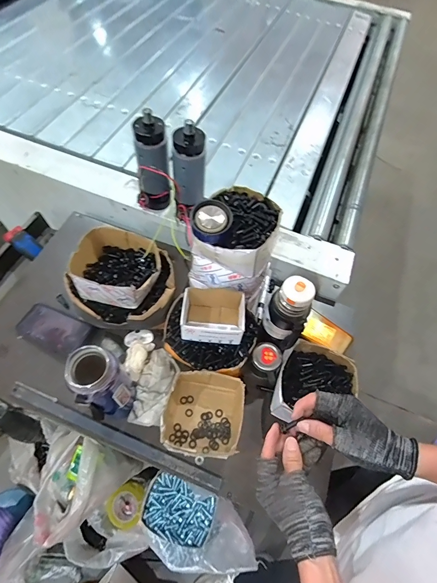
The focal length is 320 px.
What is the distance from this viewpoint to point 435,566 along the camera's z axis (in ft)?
0.92

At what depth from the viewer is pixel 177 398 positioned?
0.65 meters

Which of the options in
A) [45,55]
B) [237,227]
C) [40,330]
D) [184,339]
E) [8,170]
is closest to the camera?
[237,227]

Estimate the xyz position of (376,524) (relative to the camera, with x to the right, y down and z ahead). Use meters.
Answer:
(0.201, 0.296, 0.403)

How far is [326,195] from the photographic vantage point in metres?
0.90

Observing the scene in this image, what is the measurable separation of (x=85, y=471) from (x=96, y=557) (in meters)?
0.45

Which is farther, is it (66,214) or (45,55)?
(45,55)

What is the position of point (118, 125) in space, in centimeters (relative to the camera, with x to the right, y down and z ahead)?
(-30.4, -50.6, 96.7)

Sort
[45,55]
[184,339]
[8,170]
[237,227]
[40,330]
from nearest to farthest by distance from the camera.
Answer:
[237,227] → [184,339] → [40,330] → [8,170] → [45,55]

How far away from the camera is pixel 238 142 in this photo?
0.98 m

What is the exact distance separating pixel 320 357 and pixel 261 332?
0.438 feet

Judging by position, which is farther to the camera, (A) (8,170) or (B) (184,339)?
(A) (8,170)

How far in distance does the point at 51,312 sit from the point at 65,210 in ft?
1.30

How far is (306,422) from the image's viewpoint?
17.14 inches

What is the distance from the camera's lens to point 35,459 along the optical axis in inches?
37.80

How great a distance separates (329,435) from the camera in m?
0.41

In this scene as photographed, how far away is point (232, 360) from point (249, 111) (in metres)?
0.84

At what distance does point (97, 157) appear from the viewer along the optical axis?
920 millimetres

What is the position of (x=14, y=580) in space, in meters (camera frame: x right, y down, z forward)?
(-0.601, 0.855, 0.938)

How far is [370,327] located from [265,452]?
127.6 cm

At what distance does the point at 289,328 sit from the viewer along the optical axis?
603mm

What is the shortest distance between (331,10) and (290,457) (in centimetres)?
198.5

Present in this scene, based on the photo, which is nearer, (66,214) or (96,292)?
(96,292)
